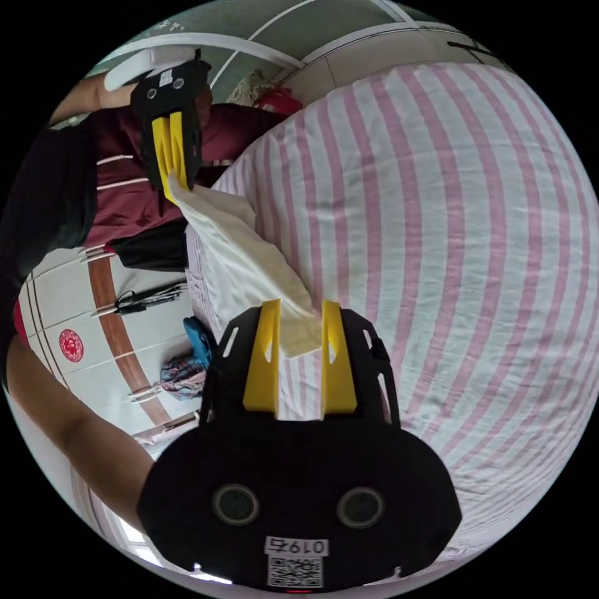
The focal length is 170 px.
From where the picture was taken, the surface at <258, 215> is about 24.0 cm away.
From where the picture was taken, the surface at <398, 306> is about 12.5 cm away.
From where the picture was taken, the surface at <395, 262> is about 12.1 cm away.
